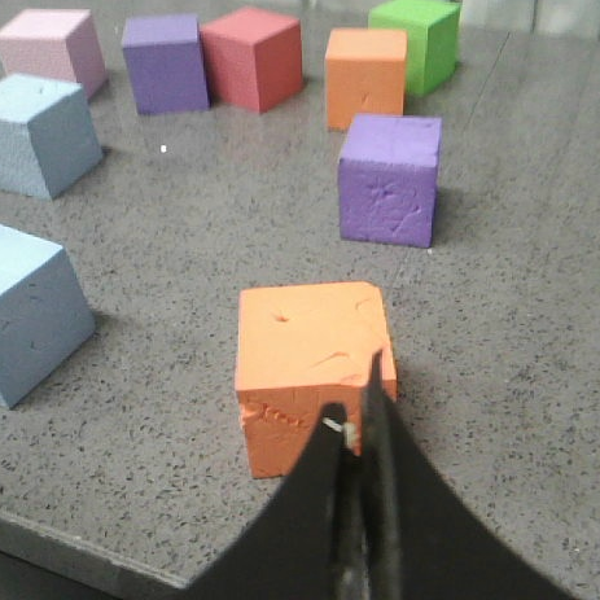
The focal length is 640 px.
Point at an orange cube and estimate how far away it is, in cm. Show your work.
Position in the image: (309, 337)
Edge pixels: (235, 386), (393, 361)
Span in pixels = √((393 - 235)² + (386 - 361)²) = 160 px
True span ≈ 6.3 cm
Depth = focal length · true span / span in pixels = 640 · 6.3 / 160 = 25.2 cm
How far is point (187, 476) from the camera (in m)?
0.285
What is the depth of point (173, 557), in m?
0.257
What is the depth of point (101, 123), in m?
0.539
